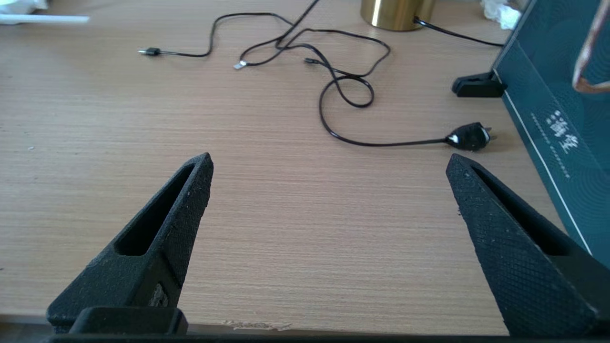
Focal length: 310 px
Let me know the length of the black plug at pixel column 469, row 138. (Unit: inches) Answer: 1.8 in end to end.
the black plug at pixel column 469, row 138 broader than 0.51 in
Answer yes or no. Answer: Yes
